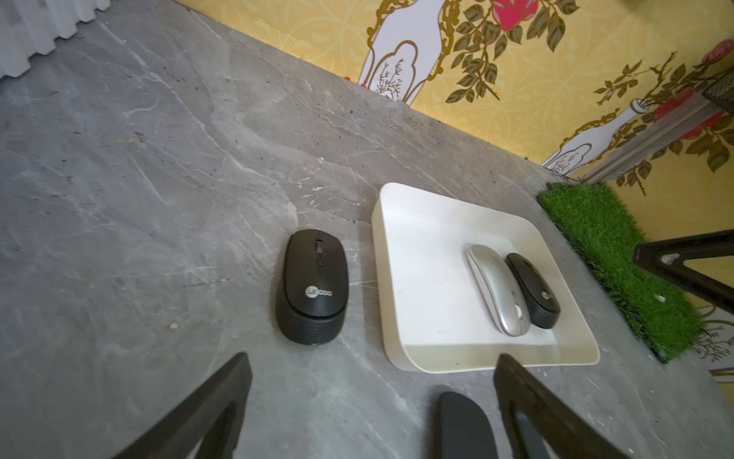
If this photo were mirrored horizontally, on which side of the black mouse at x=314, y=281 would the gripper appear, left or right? left
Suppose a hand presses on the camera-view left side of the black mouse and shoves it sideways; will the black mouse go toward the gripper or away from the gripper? toward the gripper
